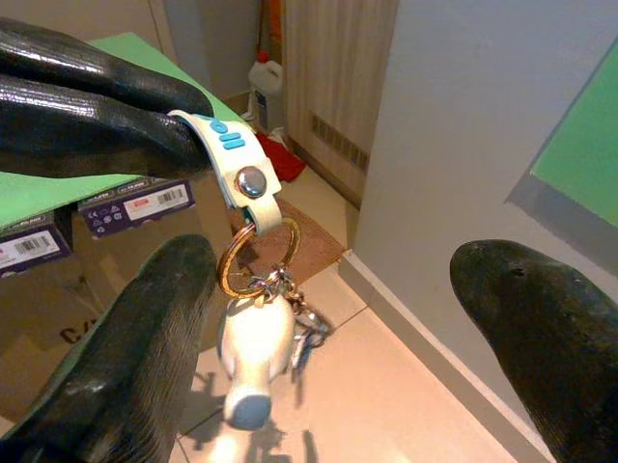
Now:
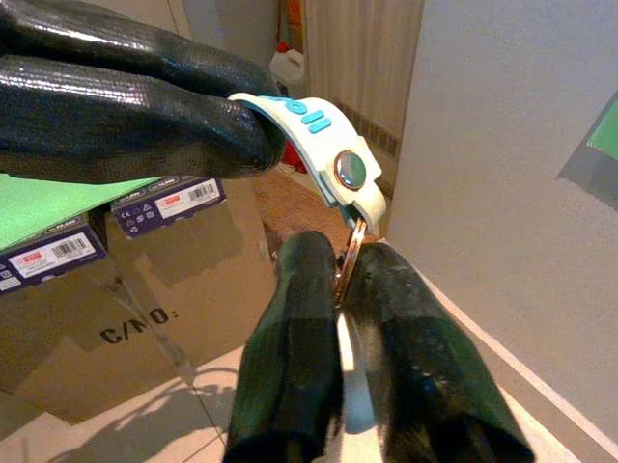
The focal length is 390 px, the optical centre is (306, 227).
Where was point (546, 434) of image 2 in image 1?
[492, 442]
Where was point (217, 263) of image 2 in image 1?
hidden
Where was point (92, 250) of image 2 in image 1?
[56, 248]
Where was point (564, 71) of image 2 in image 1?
[512, 105]
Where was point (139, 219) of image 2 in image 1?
[106, 220]
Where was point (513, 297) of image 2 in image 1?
hidden
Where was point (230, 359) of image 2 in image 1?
hidden
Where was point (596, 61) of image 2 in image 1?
[538, 98]
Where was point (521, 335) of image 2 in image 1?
[473, 347]
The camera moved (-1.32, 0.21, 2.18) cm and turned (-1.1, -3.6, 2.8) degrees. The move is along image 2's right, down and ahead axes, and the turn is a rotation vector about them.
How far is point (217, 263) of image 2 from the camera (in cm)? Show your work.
Same point in image 1: hidden, so can't triangulate
Depth ≈ 62.8 cm
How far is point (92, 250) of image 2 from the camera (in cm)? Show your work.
Same point in image 1: (56, 248)
Lens distortion: small
With the camera's turn undone = (56, 248) rotated by (1.1, 3.6, -2.8) degrees = (91, 251)
Parallax in x = 91 − 92 = -1 px, too small to triangulate
Depth ≈ 43.9 cm
